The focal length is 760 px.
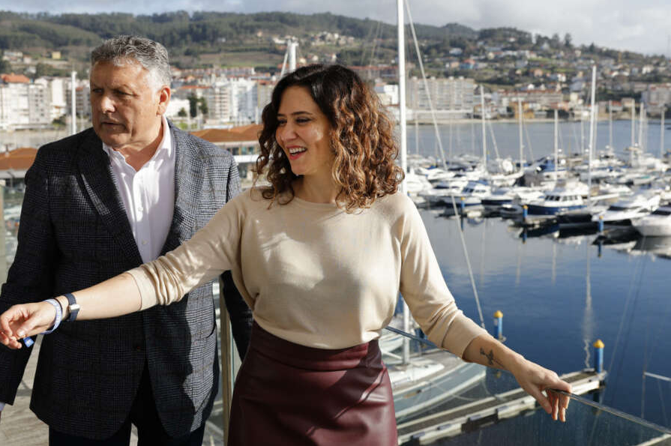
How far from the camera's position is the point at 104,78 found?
4.47ft

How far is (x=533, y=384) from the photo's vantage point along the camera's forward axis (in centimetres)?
115

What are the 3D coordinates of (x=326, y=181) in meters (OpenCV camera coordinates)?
(-0.01, -0.07, 1.25)

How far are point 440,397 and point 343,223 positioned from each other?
0.78m

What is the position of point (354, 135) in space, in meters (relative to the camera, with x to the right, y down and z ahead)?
(0.03, -0.14, 1.22)

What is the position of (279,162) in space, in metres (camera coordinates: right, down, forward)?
(-0.10, -0.10, 1.30)

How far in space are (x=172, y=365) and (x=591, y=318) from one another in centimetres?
1988

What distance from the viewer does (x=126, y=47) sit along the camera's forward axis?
1.36 metres

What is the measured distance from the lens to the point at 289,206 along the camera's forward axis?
125 cm

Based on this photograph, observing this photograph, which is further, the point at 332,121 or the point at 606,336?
the point at 606,336

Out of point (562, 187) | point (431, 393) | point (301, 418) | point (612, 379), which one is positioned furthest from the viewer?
point (562, 187)

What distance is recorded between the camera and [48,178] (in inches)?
53.8

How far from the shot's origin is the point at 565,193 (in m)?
33.5

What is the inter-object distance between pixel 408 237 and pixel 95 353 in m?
0.62

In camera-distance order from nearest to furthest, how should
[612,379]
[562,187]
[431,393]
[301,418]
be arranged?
[301,418], [431,393], [612,379], [562,187]

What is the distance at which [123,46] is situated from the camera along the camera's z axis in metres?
1.36

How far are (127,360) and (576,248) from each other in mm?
28743

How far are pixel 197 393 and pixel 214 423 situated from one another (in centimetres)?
61

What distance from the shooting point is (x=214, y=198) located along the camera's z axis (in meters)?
1.49

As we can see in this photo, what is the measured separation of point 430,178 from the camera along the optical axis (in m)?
40.6

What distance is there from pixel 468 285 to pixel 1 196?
1967 cm

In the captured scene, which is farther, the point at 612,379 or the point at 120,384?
the point at 612,379

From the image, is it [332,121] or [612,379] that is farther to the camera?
[612,379]
